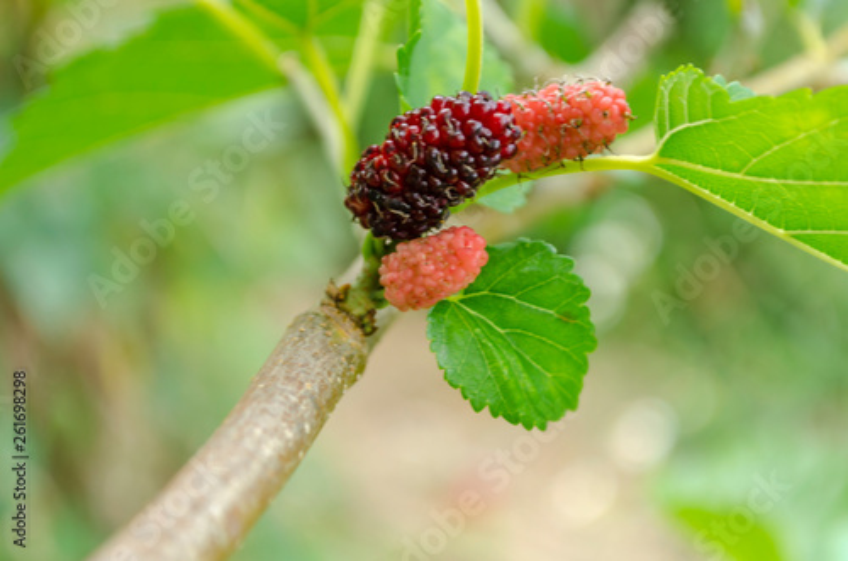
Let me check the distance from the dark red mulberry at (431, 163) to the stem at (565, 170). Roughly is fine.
2 cm
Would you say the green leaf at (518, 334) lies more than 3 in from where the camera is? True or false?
True
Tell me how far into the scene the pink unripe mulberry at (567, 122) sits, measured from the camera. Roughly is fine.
15 cm
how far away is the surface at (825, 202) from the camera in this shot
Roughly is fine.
16 cm
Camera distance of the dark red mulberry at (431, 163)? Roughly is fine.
15 cm
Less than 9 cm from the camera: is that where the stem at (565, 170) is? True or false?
False
